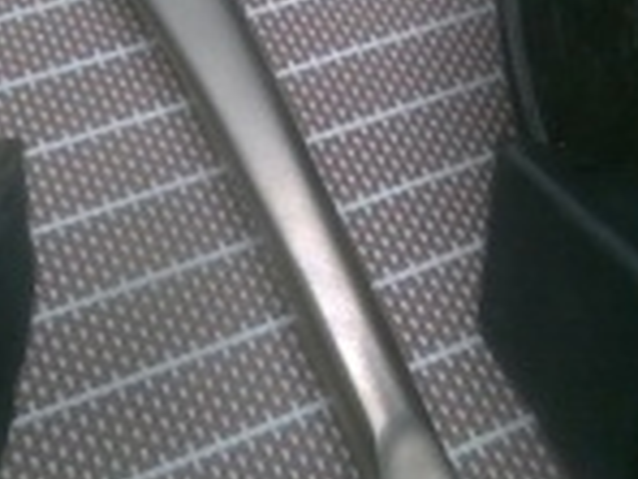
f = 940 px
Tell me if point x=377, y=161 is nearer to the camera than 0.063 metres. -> no
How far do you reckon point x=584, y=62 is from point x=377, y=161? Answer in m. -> roughly 0.034 metres
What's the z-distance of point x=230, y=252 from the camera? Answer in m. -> roughly 0.141 metres
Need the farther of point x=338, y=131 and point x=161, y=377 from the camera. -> point x=338, y=131
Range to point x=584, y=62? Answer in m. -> roughly 0.143 metres
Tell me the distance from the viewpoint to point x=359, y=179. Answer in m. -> roughly 0.151 metres
